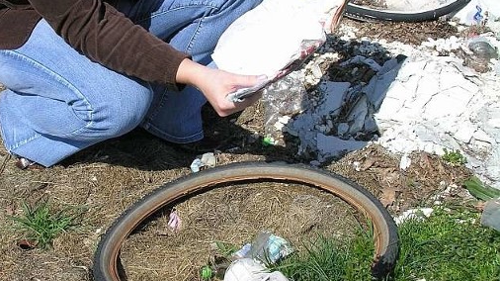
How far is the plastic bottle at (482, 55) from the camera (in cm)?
353.3
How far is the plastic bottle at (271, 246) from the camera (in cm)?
261.3
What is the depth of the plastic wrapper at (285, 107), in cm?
344.9
